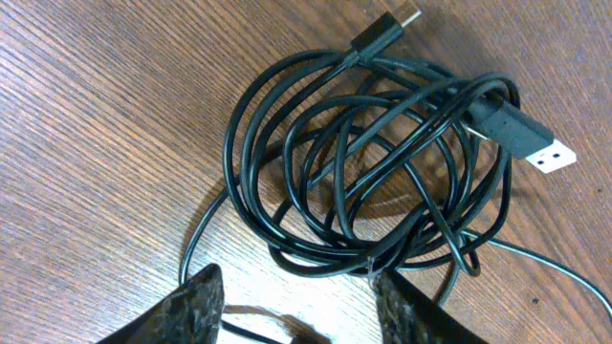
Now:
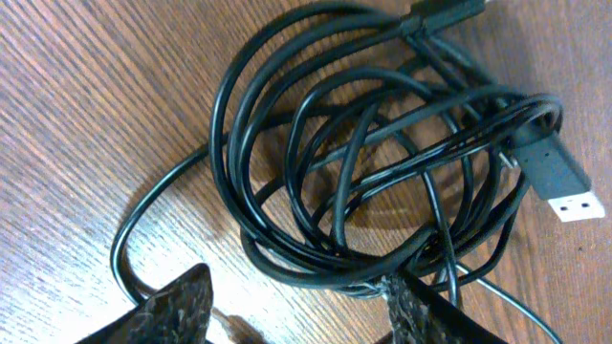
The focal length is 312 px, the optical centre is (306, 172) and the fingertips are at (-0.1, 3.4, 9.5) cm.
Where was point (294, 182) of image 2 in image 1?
[298, 198]
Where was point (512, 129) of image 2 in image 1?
[463, 110]
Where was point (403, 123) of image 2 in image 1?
[374, 129]
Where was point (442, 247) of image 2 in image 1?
[437, 224]
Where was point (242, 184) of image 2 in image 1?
[260, 210]
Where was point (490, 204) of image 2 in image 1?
[475, 174]
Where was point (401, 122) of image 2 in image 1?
[373, 129]
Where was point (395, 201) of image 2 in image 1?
[394, 191]
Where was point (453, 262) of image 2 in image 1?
[453, 233]
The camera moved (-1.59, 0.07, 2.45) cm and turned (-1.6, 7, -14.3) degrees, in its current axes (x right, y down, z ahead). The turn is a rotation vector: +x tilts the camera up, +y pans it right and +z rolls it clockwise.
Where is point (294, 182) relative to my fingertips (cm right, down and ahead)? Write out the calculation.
Same point in image 1: (298, 198)
Lens distortion: small
Without the rotation = (298, 198) rotated by (1.6, -7, 14.3) degrees = (255, 182)
Disparity in x = 255 - 294 = -39 px
Pixels from centre = 255 - 306 = -51 px
Depth = (focal length * move right - pixels from centre * move ahead) / disparity = (312 * (-1.59) - (-51) * 2.45) / (-39) = (-496.08 - (-124.95)) / (-39) = -371.13 / (-39) = 9.5 cm
Right of the camera = (x - centre x) * depth / focal length = (294 - 306) * 9.5 / 312 = -0.4 cm
Down from the camera = (y - centre y) * depth / focal length = (182 - 172) * 9.5 / 312 = 0.3 cm
From the fingertips = (right, down, depth) - fingertips = (-0.4, 0.3, 9.5) - (-0.1, 3.4, 9.5) = (-0.3, -3.1, 0.0) cm
Between the fingers? no
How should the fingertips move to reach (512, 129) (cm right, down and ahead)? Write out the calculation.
Same point in image 1: (463, 110)
Lens distortion: small
Without the rotation = (463, 110) rotated by (1.6, -7, 14.3) degrees = (429, 139)
Disparity in x = 429 - 512 = -83 px
Pixels from centre = 429 - 306 = 123 px
Depth = (focal length * move right - pixels from centre * move ahead) / disparity = (312 * (-1.59) - 123 * 2.45) / (-83) = (-496.08 - 301.35) / (-83) = -797.43 / (-83) = 9.6 cm
Right of the camera = (x - centre x) * depth / focal length = (512 - 306) * 9.6 / 312 = 6.3 cm
Down from the camera = (y - centre y) * depth / focal length = (129 - 172) * 9.6 / 312 = -1.3 cm
From the fingertips = (right, down, depth) - fingertips = (6.3, -1.3, 9.6) - (-0.1, 3.4, 9.5) = (6.4, -4.7, 0.1) cm
Between the fingers? no
